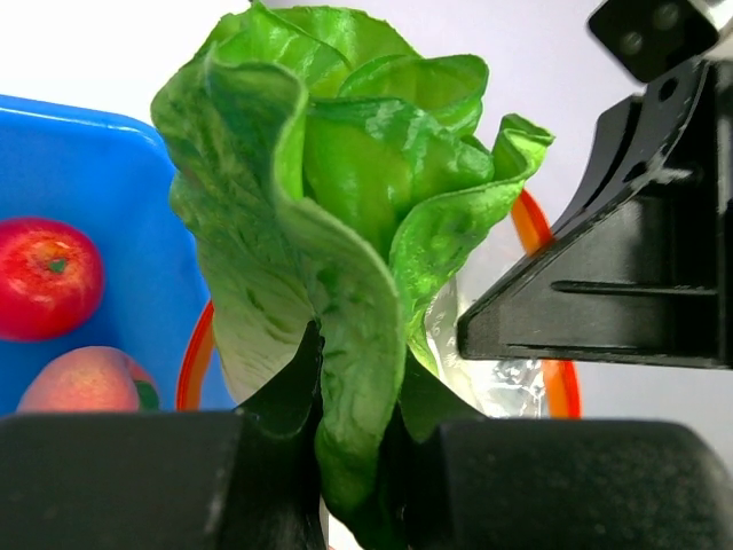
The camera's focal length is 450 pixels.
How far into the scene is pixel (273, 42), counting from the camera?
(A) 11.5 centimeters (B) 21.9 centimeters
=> A
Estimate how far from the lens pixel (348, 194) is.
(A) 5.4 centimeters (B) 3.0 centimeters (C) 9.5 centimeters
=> C
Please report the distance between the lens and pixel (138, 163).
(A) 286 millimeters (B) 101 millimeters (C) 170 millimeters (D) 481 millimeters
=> A
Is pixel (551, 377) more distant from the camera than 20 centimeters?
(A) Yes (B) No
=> B
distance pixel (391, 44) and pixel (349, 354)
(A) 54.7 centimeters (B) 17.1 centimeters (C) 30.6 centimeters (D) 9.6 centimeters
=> D
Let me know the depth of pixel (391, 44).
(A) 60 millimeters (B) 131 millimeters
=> B
